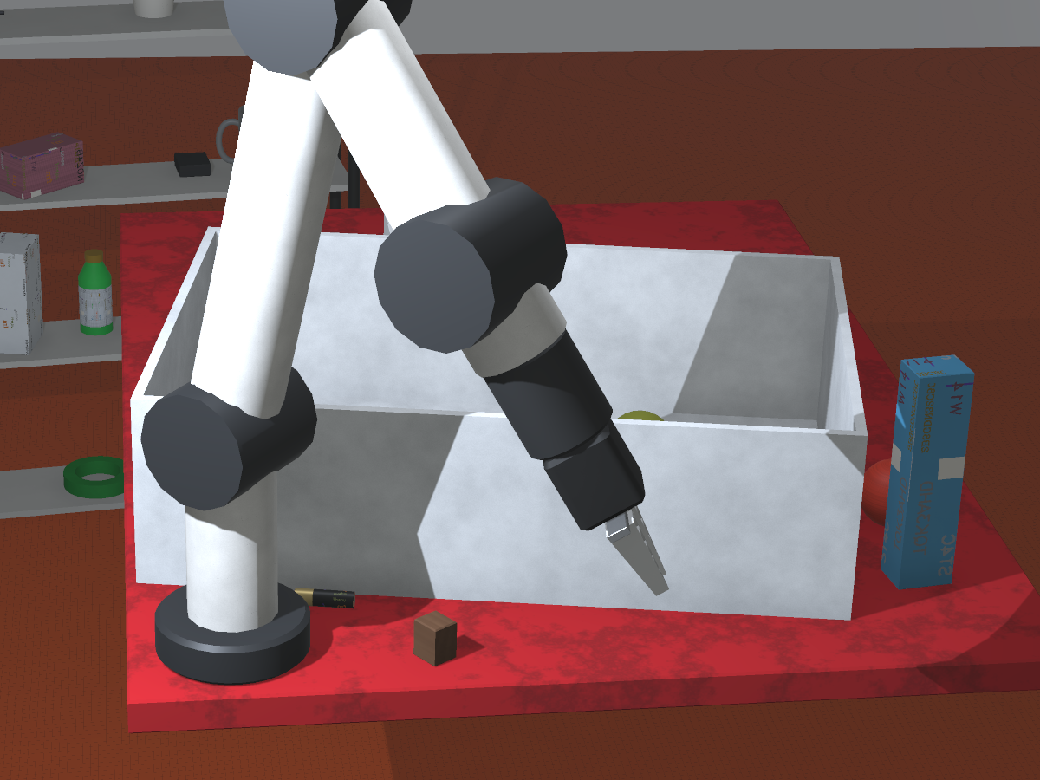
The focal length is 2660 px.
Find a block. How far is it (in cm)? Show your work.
Pixel: (435, 638)
Edge pixels: (435, 611), (435, 666)
Span in the image = 666 - 611 = 55 px
Real span ≈ 4.4 cm
Depth = focal length × real span / span in the image = 2660 × 4.4 / 55 = 212.8 cm
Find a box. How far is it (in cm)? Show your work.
Pixel: (926, 471)
Edge pixels: (915, 587), (938, 356)
Span in the image = √((938 - 915)² + (587 - 356)²) = 232 px
Real span ≈ 20.4 cm
Depth = focal length × real span / span in the image = 2660 × 20.4 / 232 = 233.9 cm
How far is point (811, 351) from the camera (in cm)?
254.3
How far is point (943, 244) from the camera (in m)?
5.67
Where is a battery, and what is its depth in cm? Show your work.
Pixel: (328, 597)
Edge pixels: (302, 596), (355, 600)
Span in the image = √((355 - 302)² + (600 - 596)²) = 53 px
Real span ≈ 4.4 cm
Depth = focal length × real span / span in the image = 2660 × 4.4 / 53 = 220.8 cm
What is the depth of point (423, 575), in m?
2.22
